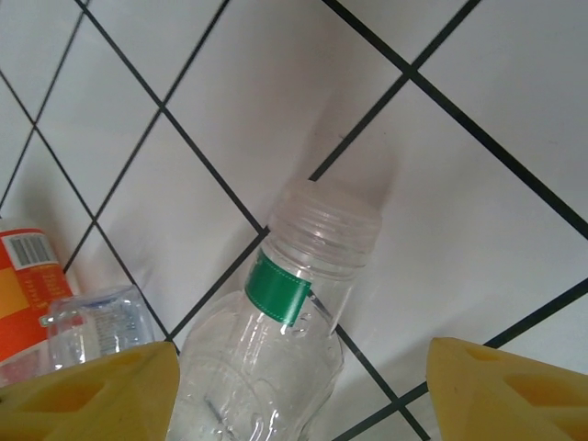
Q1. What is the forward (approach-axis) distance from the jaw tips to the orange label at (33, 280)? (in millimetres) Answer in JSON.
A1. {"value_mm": 124}

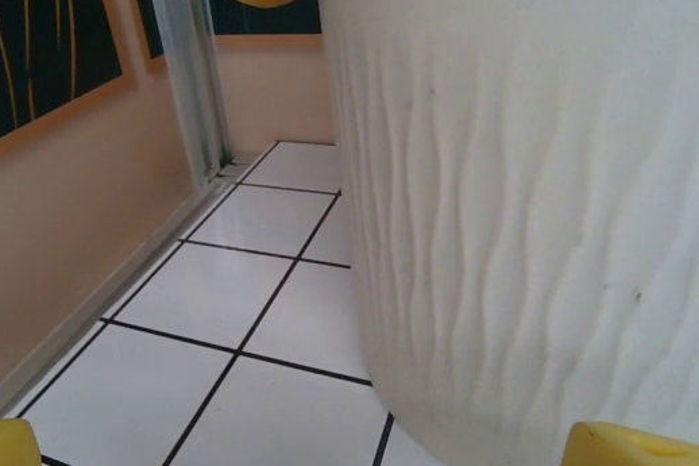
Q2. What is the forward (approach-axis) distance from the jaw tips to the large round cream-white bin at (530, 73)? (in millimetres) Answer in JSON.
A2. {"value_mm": 71}

